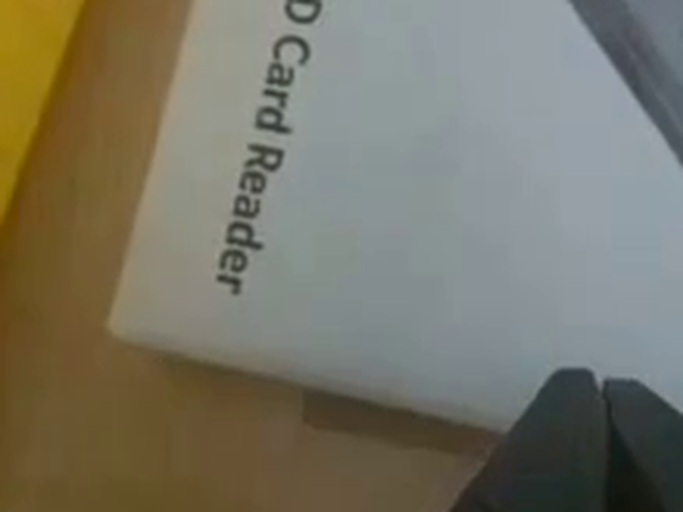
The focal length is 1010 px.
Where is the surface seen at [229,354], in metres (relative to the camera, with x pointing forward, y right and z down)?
(0.111, -0.011, 0.010)

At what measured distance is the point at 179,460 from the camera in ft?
0.411

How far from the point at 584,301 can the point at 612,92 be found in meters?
0.023

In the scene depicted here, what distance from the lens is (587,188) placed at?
0.345 ft

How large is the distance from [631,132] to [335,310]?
3.7 centimetres

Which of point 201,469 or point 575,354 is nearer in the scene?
point 575,354

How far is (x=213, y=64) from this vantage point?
0.377 ft

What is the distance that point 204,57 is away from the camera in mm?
115

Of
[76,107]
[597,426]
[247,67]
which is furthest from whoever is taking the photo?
[76,107]

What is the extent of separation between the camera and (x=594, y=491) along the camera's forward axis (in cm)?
7.8

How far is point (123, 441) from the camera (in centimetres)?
12.7

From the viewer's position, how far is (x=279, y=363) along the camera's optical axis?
0.110 metres

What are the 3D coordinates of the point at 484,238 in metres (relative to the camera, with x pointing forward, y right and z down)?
(0.107, 0.015, -0.002)

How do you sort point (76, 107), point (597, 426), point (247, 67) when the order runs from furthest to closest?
1. point (76, 107)
2. point (247, 67)
3. point (597, 426)

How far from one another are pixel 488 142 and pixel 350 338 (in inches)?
1.00

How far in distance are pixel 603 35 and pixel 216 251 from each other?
0.155ft

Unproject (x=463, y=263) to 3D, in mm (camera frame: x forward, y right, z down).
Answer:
(107, 13, 1)

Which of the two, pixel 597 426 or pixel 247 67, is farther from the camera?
pixel 247 67

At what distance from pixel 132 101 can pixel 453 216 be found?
5.0 centimetres

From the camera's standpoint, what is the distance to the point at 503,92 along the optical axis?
10.8 centimetres

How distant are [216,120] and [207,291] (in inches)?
0.73

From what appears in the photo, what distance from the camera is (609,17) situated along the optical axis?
107 mm
